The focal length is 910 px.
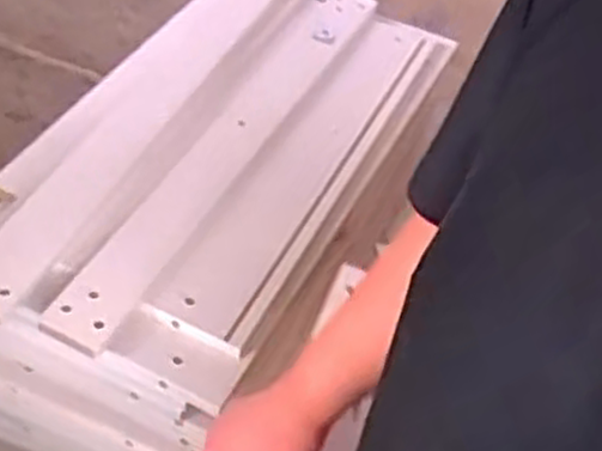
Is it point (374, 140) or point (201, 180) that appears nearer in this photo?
point (201, 180)

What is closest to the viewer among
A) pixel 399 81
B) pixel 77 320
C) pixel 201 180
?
pixel 77 320

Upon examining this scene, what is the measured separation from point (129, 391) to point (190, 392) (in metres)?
0.077

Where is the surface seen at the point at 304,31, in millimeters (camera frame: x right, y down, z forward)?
(6, -327, 1522)

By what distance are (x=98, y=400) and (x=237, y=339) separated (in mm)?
186

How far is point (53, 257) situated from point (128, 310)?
4.54 inches

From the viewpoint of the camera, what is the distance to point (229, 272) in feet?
3.703

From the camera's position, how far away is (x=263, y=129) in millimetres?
1299

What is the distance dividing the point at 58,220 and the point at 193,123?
0.260 meters

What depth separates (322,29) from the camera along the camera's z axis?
5.029 feet

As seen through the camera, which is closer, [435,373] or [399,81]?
[435,373]

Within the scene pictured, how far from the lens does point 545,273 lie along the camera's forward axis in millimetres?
281

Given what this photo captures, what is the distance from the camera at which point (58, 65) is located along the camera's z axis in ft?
9.020

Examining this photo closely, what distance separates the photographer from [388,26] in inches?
63.18

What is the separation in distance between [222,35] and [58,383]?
2.213 feet

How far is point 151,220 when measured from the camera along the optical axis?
1139 mm

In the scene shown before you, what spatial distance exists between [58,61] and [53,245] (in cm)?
182.2

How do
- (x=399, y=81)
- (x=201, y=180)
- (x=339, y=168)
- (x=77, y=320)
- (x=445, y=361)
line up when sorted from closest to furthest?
1. (x=445, y=361)
2. (x=77, y=320)
3. (x=201, y=180)
4. (x=339, y=168)
5. (x=399, y=81)

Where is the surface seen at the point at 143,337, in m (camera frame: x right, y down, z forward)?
(-0.183, 0.131, 1.050)

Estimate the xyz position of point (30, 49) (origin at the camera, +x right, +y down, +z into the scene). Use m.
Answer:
(-0.837, -0.545, 2.723)

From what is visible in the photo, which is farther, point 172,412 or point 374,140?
point 374,140

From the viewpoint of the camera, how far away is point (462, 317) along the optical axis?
315 millimetres

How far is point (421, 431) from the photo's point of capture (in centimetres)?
32.0
